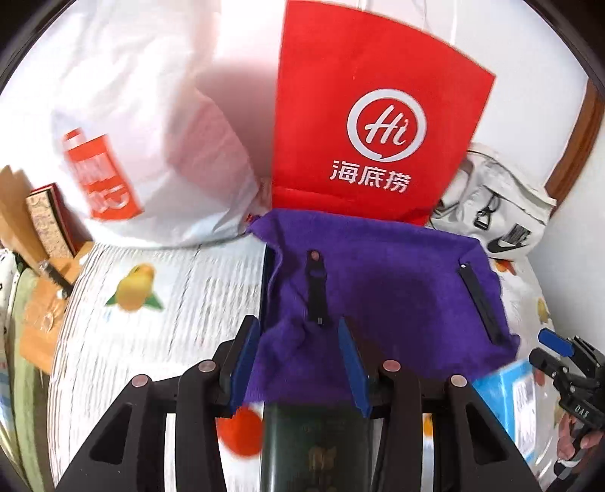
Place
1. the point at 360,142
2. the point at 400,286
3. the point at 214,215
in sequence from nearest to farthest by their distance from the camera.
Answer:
1. the point at 360,142
2. the point at 214,215
3. the point at 400,286

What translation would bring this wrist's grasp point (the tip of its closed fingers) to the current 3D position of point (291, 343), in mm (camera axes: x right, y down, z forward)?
(-7, 36, 65)

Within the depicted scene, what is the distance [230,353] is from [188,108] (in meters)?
0.170

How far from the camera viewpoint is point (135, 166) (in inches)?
5.32

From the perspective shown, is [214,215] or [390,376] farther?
[214,215]

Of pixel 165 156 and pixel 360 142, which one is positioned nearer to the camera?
pixel 165 156

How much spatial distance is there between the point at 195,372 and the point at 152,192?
0.158 metres

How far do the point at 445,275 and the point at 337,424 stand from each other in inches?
10.45

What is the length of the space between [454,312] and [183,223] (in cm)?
34.8

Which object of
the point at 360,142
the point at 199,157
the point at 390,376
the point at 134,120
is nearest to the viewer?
the point at 390,376

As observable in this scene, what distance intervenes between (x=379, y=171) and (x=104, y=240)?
367 mm

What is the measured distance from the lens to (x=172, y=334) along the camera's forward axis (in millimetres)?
203

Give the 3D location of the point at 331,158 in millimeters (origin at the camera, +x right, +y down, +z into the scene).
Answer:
(35, -113, 233)

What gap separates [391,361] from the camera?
0.253 feet

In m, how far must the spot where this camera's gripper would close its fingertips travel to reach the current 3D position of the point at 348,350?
0.043

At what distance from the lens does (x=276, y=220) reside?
26.1 cm

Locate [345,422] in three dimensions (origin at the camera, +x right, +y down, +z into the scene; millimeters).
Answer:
(32, 108, 129)

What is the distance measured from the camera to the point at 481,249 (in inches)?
11.35

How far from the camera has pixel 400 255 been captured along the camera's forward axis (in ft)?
0.980

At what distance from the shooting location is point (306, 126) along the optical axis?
20.4 centimetres

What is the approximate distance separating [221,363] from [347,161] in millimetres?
230

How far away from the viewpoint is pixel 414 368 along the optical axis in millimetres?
211

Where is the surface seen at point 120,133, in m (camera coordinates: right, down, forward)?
(-0.129, -0.093, 0.110)

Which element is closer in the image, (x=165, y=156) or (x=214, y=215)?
(x=165, y=156)

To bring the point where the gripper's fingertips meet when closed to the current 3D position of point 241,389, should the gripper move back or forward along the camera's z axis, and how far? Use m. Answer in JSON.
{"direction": "back", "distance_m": 0.054}

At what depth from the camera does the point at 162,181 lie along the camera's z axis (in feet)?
0.508

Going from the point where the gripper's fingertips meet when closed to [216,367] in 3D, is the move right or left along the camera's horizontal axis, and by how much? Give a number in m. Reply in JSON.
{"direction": "left", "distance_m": 0.030}
